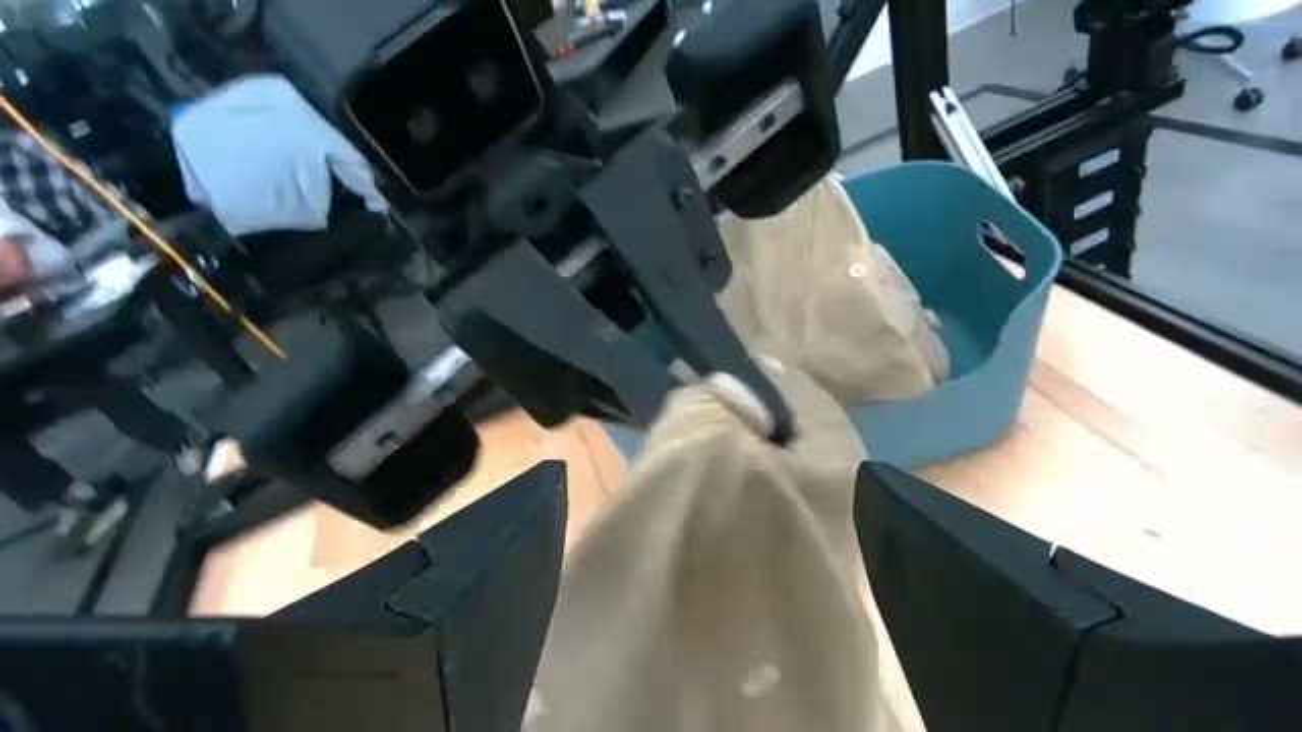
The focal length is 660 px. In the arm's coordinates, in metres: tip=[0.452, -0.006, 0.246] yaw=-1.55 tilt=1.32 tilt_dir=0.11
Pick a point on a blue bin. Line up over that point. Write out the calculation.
Blue bin: at (924, 204)
Going straight down, the gripper lands at: (768, 617)
Error right in the image ≈ 0.135 m
Error up in the image ≈ 0.355 m
Image right, in the arm's axes = (cos(yaw), sin(yaw)) = (cos(-1.55), sin(-1.55)) = (0.021, -1.000)
Image up, in the arm's axes = (-sin(yaw), cos(yaw)) = (1.000, 0.021)
Move = error right × image right + error up × image up = 0.135 × (0.021, -1.000) + 0.355 × (1.000, 0.021) = (0.358, -0.128) m
Goal = tip + move = (0.452, -0.006) + (0.358, -0.128) = (0.810, -0.134) m
Distance to move = √(0.358² + (-0.128)²) = 0.380 m
Already lined up (within 0.02 m)? 0.380 ≥ 0.02, so no
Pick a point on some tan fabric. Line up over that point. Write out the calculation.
Tan fabric: at (820, 295)
Going straight down, the gripper lands at: (768, 617)
Error right in the image ≈ 0.043 m
Error up in the image ≈ 0.225 m
Image right, in the arm's axes = (cos(yaw), sin(yaw)) = (cos(-1.55), sin(-1.55)) = (0.021, -1.000)
Image up, in the arm's axes = (-sin(yaw), cos(yaw)) = (1.000, 0.021)
Move = error right × image right + error up × image up = 0.043 × (0.021, -1.000) + 0.225 × (1.000, 0.021) = (0.226, -0.038) m
Goal = tip + move = (0.452, -0.006) + (0.226, -0.038) = (0.678, -0.044) m
Distance to move = √(0.226² + (-0.038)²) = 0.229 m
Already lined up (within 0.02 m)? 0.229 ≥ 0.02, so no
